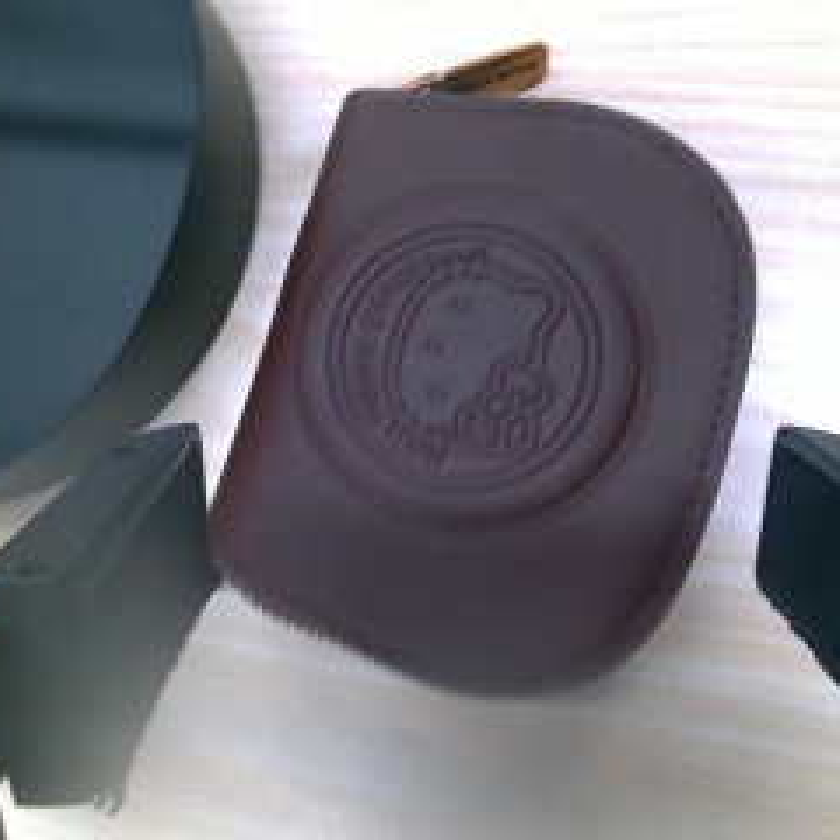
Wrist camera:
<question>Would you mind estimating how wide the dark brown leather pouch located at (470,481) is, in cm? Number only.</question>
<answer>8.2</answer>
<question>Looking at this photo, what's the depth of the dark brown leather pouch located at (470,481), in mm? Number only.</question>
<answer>131</answer>
